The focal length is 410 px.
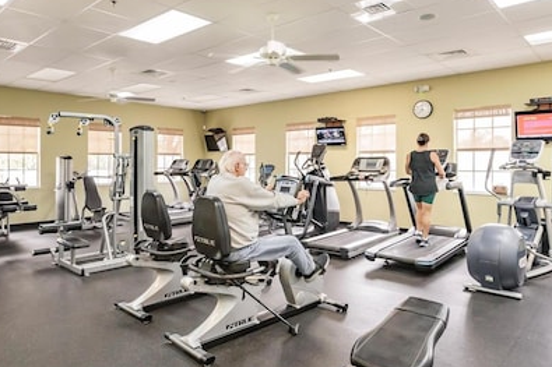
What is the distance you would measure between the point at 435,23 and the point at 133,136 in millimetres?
3780

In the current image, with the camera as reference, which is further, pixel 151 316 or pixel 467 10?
pixel 467 10

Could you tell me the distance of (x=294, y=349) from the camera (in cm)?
307

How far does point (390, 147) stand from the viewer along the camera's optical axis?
8.25m

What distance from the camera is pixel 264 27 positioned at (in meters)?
4.60

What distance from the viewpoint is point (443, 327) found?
2.10 metres

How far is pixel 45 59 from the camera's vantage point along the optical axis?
226 inches

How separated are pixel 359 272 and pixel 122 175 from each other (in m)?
3.40

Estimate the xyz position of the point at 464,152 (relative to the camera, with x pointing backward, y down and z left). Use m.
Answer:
(-7.43, -0.56, -3.33)

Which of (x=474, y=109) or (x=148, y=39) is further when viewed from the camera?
(x=474, y=109)

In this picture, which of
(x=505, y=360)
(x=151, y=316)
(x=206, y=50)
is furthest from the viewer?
(x=206, y=50)

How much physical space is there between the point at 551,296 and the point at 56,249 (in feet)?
20.6

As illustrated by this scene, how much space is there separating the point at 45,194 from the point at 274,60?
6.54 meters

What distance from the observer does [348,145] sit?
883 cm

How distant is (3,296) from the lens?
4092 mm

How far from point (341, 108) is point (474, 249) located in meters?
5.06

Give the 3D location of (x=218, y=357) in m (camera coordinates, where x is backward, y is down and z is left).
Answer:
(-2.91, 1.23, 0.42)

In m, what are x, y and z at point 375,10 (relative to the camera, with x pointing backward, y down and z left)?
(-4.22, -1.81, -1.02)

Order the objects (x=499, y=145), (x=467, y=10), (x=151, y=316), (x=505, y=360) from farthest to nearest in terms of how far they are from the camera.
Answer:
(x=499, y=145), (x=467, y=10), (x=151, y=316), (x=505, y=360)

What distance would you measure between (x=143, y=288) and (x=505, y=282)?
383 cm

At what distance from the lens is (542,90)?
256 inches

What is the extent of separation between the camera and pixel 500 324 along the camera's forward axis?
363cm

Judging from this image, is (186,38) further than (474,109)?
No
